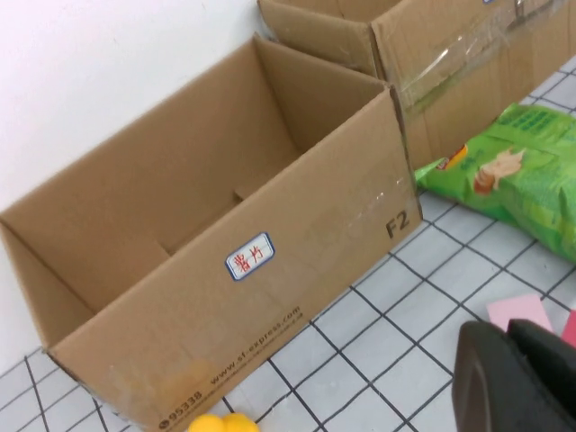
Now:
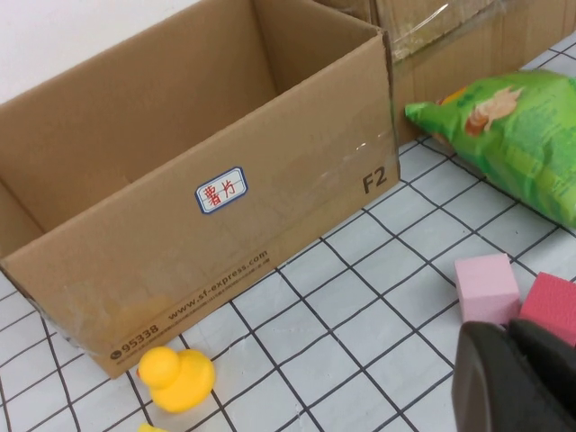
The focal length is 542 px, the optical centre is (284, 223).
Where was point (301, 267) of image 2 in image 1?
[334, 318]
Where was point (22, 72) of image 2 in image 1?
[52, 156]
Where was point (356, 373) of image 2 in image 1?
[400, 426]
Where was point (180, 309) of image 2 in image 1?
[221, 373]
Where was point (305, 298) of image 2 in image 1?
[342, 350]
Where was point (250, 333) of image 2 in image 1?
[291, 391]
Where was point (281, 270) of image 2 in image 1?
[315, 323]
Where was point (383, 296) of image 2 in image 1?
[419, 343]
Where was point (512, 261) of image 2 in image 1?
[543, 297]
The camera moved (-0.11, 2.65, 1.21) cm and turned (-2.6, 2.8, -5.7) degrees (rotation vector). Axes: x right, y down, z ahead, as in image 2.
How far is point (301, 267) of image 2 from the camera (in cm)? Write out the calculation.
Match in image 1: (334, 318)
Lens distortion: small
Without the rotation = (334, 318) rotated by (2.6, -2.8, 5.7) degrees = (299, 296)
Shift in y = 296 - 267 = 29 px
Pixels from centre = 296 - 223 = 73 px
Depth = (focal length * move down - pixels from centre * move ahead) / shift = (542 * 2.65 - 73 * 1.21) / 29 = (1436.3 - 88.33) / 29 = 1347.97 / 29 = 46.5 cm
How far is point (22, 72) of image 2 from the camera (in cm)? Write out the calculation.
Match in image 1: (52, 156)
Lens distortion: small
Without the rotation = (52, 156) rotated by (2.6, -2.8, 5.7) degrees = (27, 104)
Shift in y = 104 - 72 = 32 px
Pixels from centre = 104 - 223 = -119 px
Depth = (focal length * move down - pixels from centre * move ahead) / shift = (542 * 2.65 - (-119) * 1.21) / 32 = (1436.3 - (-143.99)) / 32 = 1580.29 / 32 = 49.4 cm
